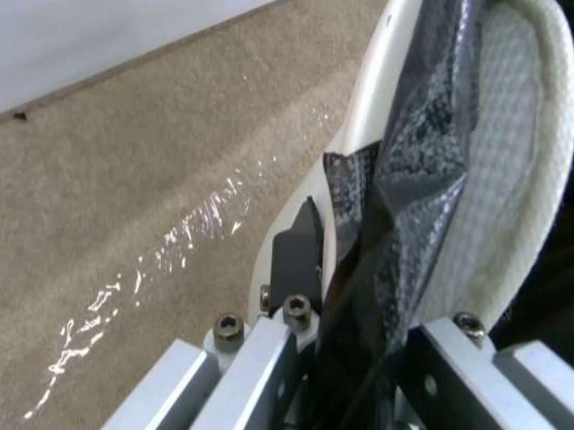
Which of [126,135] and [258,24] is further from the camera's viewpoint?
[258,24]

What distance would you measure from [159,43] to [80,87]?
11.1 cm

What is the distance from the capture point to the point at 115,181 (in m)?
0.402

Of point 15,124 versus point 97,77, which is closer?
point 15,124

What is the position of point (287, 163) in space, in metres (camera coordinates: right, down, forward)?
(0.001, -0.059, 0.525)

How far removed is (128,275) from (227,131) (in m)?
0.205

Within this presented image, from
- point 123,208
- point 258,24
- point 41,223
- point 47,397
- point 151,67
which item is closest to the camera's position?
point 47,397

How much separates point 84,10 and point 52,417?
0.301 m

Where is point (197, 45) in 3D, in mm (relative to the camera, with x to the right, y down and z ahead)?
(-134, -192, 525)

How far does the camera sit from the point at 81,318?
341mm

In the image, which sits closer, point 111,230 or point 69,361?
point 69,361

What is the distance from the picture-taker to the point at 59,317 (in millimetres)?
333

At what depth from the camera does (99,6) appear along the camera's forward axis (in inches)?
14.59

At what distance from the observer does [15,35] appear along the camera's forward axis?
0.324m

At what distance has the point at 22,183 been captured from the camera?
0.359 m

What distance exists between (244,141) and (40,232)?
0.855 ft

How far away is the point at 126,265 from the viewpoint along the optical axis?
37.6cm

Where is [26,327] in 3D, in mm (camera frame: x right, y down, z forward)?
(-243, 79, 320)

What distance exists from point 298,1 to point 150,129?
0.380 metres

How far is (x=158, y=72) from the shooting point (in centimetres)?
47.8

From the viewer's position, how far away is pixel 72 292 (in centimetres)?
34.5

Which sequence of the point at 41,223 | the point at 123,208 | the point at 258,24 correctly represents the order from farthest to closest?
the point at 258,24 → the point at 123,208 → the point at 41,223

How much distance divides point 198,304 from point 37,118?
0.239m
